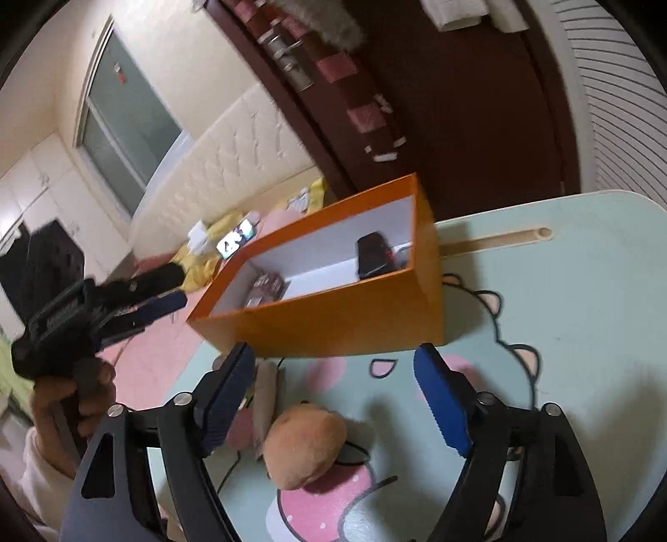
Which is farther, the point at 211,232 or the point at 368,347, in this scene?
the point at 211,232

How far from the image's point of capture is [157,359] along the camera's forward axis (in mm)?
641

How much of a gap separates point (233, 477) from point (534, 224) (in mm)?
325

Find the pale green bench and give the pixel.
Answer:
(584, 292)

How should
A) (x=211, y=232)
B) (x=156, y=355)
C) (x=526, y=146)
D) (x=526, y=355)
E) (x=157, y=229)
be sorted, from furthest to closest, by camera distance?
(x=157, y=229) > (x=211, y=232) > (x=156, y=355) > (x=526, y=146) > (x=526, y=355)

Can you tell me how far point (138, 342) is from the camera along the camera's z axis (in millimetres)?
942

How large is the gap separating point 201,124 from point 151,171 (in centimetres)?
58.2

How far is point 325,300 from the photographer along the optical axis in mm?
144

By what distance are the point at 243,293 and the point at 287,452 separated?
0.739ft

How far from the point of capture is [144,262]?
3.973ft

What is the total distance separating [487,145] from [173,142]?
1.211 m

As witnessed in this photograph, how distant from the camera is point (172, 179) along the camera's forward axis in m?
0.984

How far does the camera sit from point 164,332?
768 mm

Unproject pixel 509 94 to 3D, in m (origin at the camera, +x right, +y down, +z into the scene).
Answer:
(0.441, -0.460, 0.393)

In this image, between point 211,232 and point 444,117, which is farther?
point 211,232

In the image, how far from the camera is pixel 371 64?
46.7 centimetres

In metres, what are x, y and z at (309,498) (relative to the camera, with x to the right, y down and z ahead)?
(-0.013, 0.129, 0.109)

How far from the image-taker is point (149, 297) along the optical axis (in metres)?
0.188
